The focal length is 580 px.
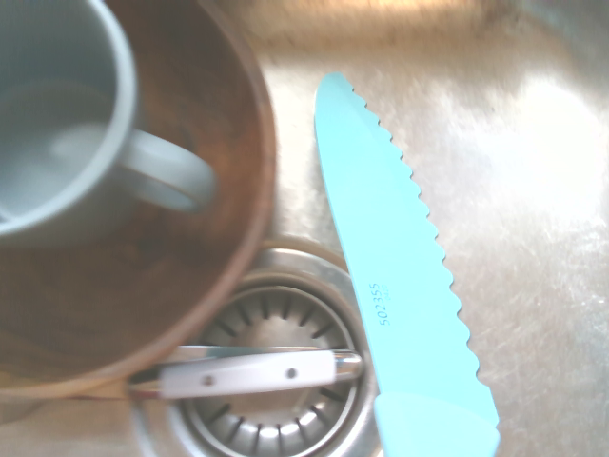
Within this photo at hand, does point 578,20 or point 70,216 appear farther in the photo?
point 578,20

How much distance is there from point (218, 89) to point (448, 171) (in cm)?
11.0

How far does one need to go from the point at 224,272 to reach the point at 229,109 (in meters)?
0.070

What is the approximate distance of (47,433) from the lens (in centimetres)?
23.4

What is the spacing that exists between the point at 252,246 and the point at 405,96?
0.114 metres

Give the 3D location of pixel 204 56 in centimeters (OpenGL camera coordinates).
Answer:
(-4.1, 6.8, -23.5)

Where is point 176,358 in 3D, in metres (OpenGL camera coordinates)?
(-0.052, -0.054, -0.232)

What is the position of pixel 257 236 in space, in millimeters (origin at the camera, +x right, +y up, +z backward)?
(-18, -5, -210)

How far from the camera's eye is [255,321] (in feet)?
0.814

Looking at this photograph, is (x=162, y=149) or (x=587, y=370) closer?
(x=162, y=149)

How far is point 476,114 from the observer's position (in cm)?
27.1

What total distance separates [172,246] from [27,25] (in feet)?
0.314

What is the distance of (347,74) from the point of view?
0.270m

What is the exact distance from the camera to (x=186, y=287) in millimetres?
226

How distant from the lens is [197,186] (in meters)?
0.190

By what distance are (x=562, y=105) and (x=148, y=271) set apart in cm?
20.2

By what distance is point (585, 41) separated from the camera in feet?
0.897

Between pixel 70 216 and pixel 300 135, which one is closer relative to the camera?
pixel 70 216

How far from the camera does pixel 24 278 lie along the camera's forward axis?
8.93 inches

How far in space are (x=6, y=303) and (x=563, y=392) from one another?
228mm

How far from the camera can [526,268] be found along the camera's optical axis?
258 millimetres
